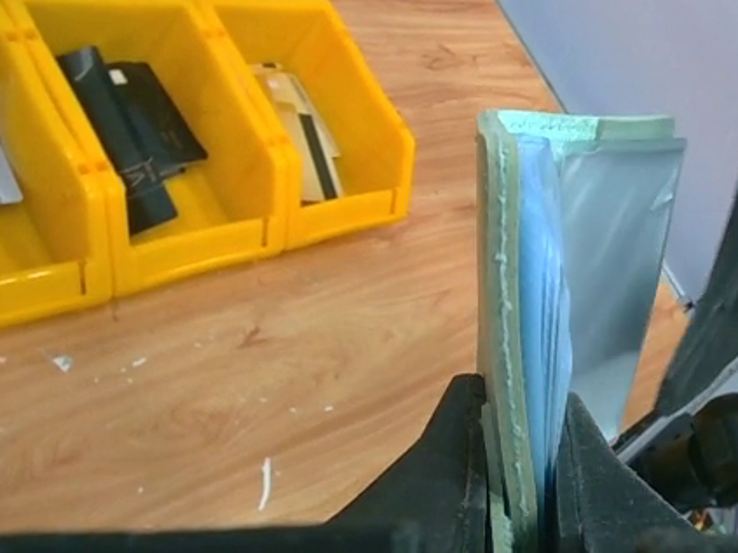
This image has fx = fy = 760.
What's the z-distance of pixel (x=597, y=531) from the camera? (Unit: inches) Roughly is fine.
3
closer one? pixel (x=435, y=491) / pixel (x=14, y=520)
pixel (x=435, y=491)
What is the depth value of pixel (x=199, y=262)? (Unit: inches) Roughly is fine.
20
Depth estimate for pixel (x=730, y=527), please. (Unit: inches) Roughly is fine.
27
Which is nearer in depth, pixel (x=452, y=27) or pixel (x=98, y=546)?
pixel (x=98, y=546)
